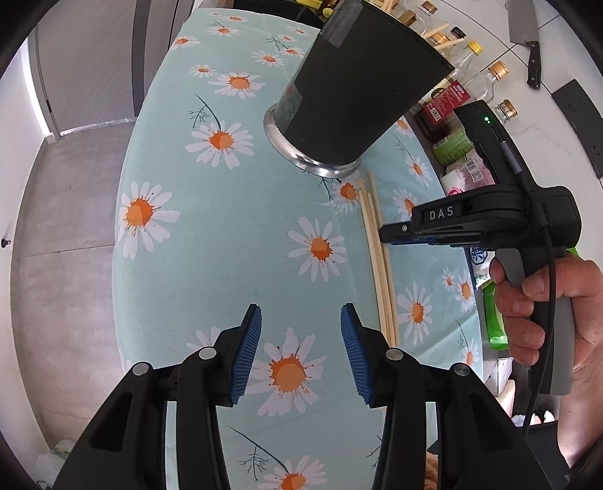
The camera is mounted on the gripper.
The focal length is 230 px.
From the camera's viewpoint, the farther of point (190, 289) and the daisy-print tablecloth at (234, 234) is the daisy-print tablecloth at (234, 234).
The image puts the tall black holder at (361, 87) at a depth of 13.4 centimetres.
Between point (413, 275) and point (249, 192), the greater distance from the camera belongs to point (413, 275).
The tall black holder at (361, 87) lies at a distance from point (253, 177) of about 11.6 centimetres.
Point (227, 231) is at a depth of 16.7 centimetres.
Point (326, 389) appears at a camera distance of 16.1 centimetres.
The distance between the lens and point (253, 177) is 19.0 centimetres.
